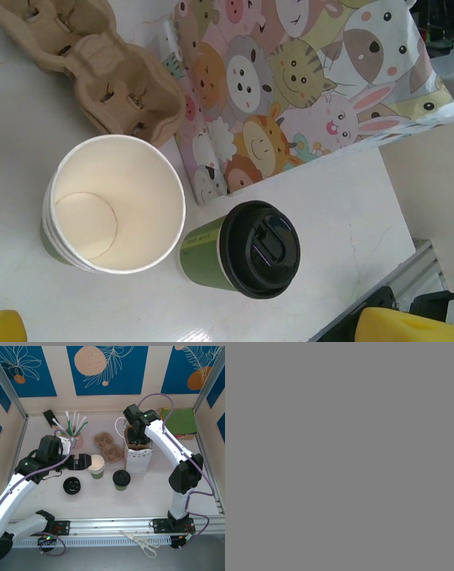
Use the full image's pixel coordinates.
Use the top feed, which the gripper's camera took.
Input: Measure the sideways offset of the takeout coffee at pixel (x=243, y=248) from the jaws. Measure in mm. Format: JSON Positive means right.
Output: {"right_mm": 46}
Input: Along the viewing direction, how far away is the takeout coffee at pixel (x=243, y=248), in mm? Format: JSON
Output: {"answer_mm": 274}
